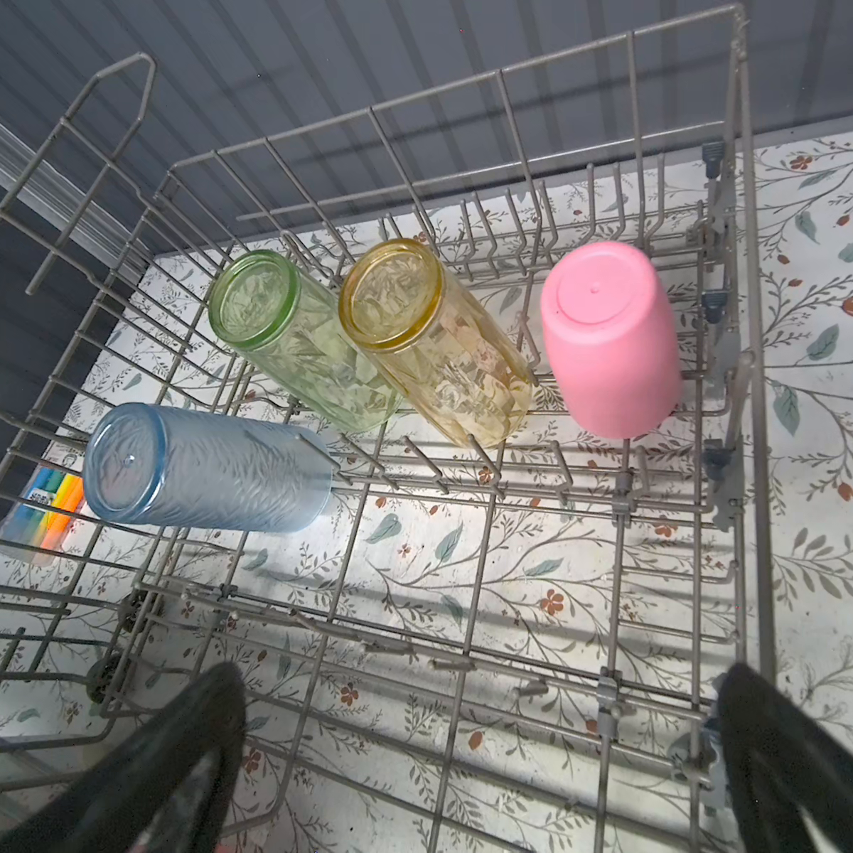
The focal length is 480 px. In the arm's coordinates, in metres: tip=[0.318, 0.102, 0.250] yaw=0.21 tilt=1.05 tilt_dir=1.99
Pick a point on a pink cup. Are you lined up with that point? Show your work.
Pink cup: pixel (603, 303)
Where the gripper would land if it went straight down: (604, 710)
Gap right in the picture ≈ 0.037 m
Gap up in the picture ≈ 0.162 m
Picture right, in the arm's axes = (cos(yaw), sin(yaw)) = (cos(0.21), sin(0.21)) = (0.978, 0.208)
Picture up, in the arm's axes = (-sin(yaw), cos(yaw)) = (-0.208, 0.978)
Move = gap right × picture right + gap up × picture up = 0.037 × (0.978, 0.208) + 0.162 × (-0.208, 0.978) = (0.002, 0.166) m
New position = tip + move = (0.318, 0.102) + (0.002, 0.166) = (0.320, 0.268) m
Length of the move = √(0.002² + 0.166²) = 0.166 m
Lined up (within 0.02 m)? 0.166 ≥ 0.02, so no
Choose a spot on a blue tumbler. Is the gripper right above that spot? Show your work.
Blue tumbler: pixel (176, 466)
Where the gripper would land if it went straight down: (604, 710)
Gap right in the picture ≈ -0.210 m
Gap up in the picture ≈ 0.115 m
Picture right, in the arm's axes = (cos(yaw), sin(yaw)) = (cos(0.21), sin(0.21)) = (0.978, 0.208)
Picture up, in the arm's axes = (-sin(yaw), cos(yaw)) = (-0.208, 0.978)
Move = gap right × picture right + gap up × picture up = -0.210 × (0.978, 0.208) + 0.115 × (-0.208, 0.978) = (-0.229, 0.069) m
New position = tip + move = (0.318, 0.102) + (-0.229, 0.069) = (0.089, 0.171) m
Length of the move = √((-0.229)² + 0.069²) = 0.239 m
Lined up (within 0.02 m)? 0.239 ≥ 0.02, so no
